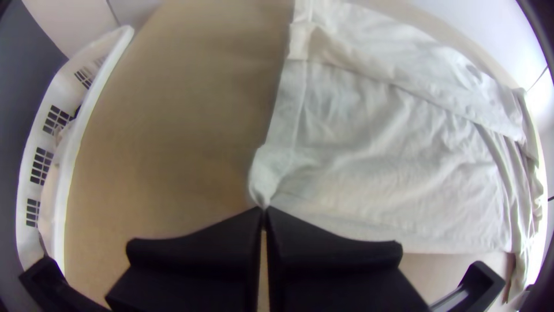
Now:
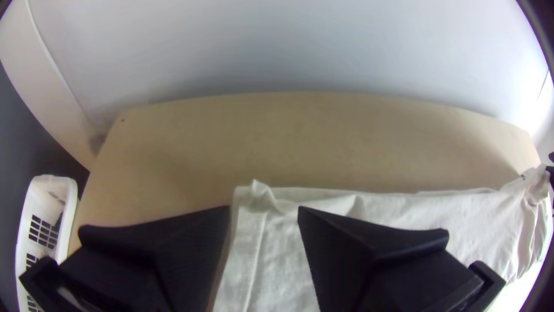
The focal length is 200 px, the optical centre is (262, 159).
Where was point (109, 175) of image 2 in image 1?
[176, 11]
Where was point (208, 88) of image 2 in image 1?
out of view
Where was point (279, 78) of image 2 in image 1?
out of view
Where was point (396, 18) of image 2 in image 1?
out of view
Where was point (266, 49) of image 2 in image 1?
out of view
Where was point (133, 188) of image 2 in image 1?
[205, 9]
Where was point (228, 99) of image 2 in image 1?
out of view
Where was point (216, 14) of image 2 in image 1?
out of view
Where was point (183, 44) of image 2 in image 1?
out of view
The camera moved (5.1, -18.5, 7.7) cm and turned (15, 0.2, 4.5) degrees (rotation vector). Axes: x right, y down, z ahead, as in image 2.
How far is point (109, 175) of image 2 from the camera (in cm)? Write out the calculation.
Match in image 1: (176, 11)
Lens distortion: too large to triangulate
Estimated depth: about 21.4 cm
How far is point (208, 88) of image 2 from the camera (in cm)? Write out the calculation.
Match in image 1: out of view, so can't triangulate
Estimated depth: about 38.6 cm
